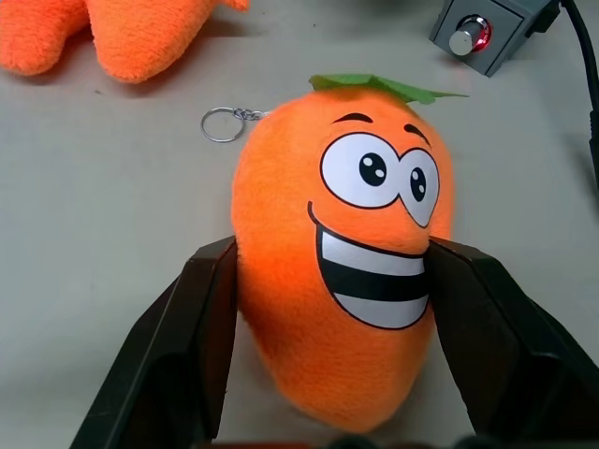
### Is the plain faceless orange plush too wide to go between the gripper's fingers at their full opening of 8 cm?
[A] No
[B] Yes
A

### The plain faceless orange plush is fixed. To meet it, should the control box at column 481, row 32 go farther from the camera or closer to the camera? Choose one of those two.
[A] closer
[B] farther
A

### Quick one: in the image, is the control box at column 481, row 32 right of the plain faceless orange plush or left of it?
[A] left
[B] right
B

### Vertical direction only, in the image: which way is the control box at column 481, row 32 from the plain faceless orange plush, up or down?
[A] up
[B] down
A

